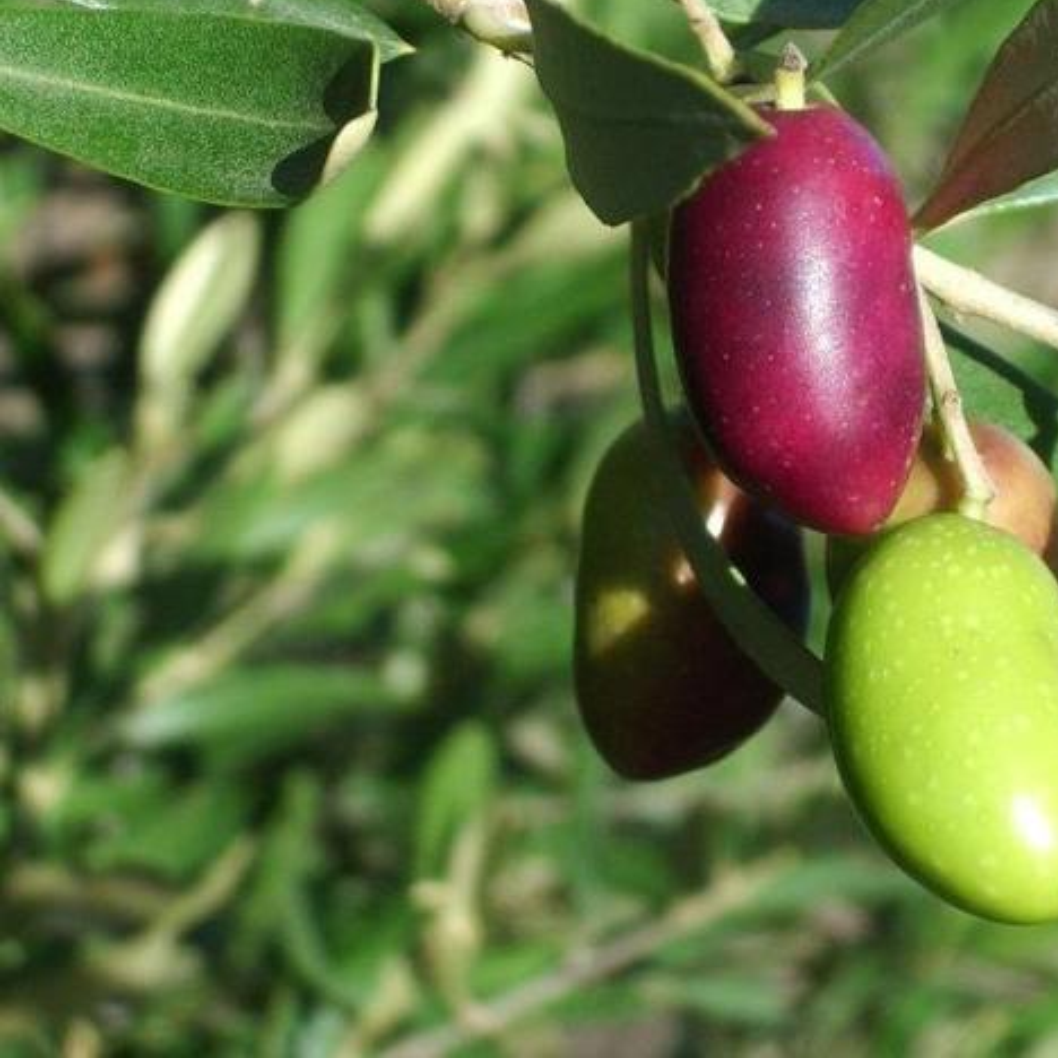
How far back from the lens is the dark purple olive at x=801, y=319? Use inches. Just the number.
8.2
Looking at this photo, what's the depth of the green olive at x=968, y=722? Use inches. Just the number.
8.1
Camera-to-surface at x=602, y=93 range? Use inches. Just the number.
7.8
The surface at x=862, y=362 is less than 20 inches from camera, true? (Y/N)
Y
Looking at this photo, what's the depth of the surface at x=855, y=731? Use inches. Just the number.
8.2
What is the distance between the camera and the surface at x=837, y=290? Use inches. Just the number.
8.2
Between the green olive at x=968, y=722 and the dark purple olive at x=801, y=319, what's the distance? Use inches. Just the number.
0.9
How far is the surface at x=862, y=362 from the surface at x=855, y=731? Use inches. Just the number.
0.8
